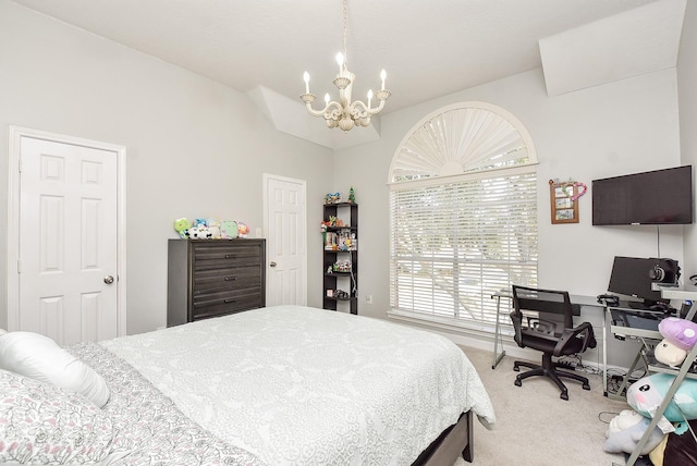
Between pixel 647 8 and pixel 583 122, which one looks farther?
pixel 583 122

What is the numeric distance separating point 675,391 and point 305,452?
191cm

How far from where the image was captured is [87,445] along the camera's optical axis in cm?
76

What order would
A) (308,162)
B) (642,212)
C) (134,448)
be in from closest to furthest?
(134,448) < (642,212) < (308,162)

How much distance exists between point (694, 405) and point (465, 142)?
117 inches

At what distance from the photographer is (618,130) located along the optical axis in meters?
2.93

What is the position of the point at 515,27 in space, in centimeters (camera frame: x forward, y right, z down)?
(268, 142, -174)

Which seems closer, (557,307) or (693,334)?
(693,334)

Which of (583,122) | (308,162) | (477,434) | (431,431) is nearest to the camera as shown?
(431,431)

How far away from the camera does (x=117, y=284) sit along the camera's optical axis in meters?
2.85

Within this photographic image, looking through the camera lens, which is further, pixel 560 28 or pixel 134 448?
pixel 560 28

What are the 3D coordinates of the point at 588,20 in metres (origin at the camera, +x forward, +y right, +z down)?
(2.59, 1.96, -1.74)

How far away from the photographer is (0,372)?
812mm

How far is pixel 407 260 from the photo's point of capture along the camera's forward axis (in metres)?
4.29

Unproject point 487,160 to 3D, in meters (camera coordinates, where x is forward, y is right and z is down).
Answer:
(3.63, 1.59, -0.83)

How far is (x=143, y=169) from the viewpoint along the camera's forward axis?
9.87 feet

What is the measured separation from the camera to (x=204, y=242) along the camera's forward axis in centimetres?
301

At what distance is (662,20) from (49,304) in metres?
5.31

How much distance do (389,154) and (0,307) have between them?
4.12 metres

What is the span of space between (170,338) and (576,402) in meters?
2.99

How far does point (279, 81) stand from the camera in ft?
11.8

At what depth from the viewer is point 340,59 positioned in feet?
6.25

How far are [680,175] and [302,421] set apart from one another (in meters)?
3.08
